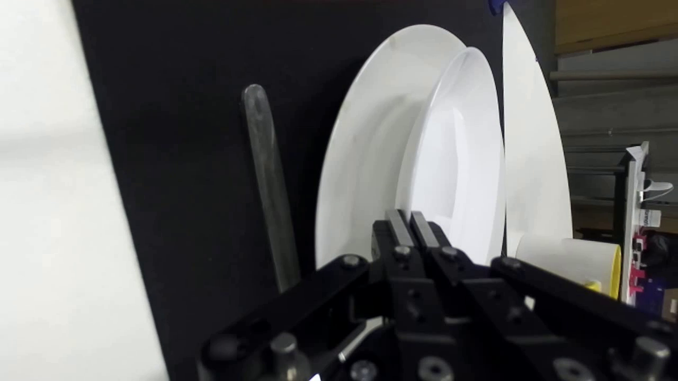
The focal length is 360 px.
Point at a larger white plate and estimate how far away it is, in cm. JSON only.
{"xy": [365, 158], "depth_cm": 20.0}
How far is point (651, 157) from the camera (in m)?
2.642
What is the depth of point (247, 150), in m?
0.164
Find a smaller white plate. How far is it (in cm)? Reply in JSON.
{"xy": [458, 133], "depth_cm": 27.0}
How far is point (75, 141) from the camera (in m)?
0.119
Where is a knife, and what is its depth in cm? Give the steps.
Location: (269, 180)
Edge pixels: (258, 190), (284, 185)
Size in pixels = √((284 - 258)² + (190 - 185)²) = 26 px
Real size ≈ 1.3 cm
Depth = focal length · real size / size in pixels = 360 · 1.3 / 26 = 18.0 cm
